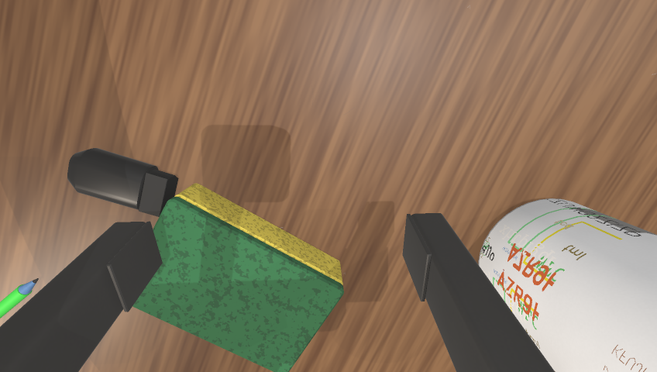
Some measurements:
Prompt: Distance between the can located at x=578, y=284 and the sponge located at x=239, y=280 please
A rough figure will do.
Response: 144 mm.

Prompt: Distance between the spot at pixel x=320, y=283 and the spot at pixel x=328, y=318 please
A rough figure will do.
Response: 55 mm.

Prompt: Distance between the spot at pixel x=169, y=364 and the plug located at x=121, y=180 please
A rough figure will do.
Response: 127 mm.

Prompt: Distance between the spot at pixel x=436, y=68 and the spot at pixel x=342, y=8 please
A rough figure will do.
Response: 56 mm.

